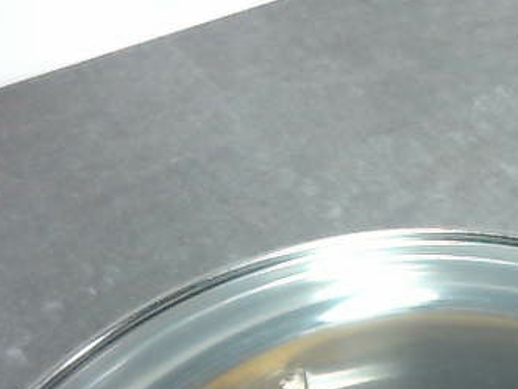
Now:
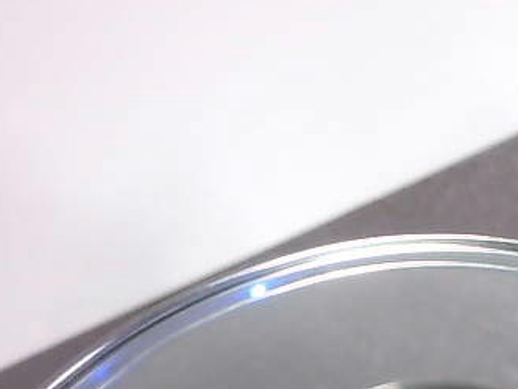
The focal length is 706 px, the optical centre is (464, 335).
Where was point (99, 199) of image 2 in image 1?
out of view
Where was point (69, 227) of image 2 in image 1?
out of view
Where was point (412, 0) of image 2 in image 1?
out of view
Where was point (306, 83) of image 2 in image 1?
out of view
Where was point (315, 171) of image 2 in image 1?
out of view
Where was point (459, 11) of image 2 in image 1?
out of view
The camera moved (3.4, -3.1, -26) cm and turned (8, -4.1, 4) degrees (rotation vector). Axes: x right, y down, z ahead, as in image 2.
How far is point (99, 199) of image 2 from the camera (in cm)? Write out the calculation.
Match in image 1: out of view, so can't triangulate
Estimated depth: about 67.7 cm
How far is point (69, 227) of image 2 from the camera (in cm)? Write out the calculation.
Match in image 1: out of view, so can't triangulate
Estimated depth: about 67.3 cm
